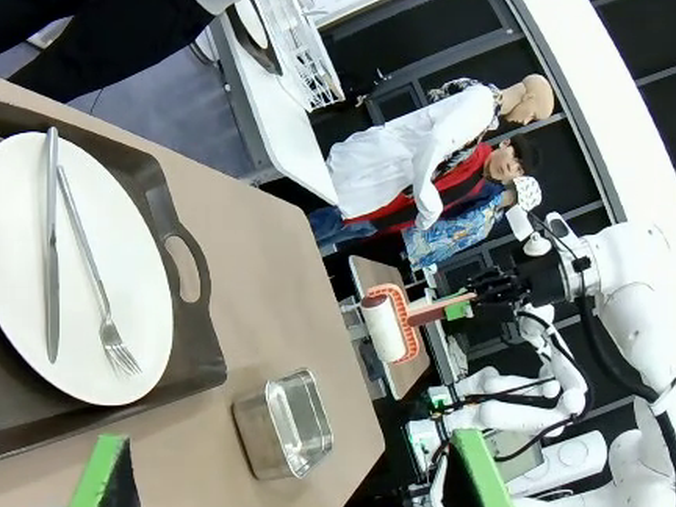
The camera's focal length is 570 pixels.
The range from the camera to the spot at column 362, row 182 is 204 cm.
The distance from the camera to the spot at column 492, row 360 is 476 cm.
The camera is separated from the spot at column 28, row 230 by 42 cm.
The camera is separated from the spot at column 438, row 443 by 216 cm.
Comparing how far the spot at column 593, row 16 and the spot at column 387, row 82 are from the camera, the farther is the spot at column 387, row 82.
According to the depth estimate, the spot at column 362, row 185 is 204 cm from the camera.
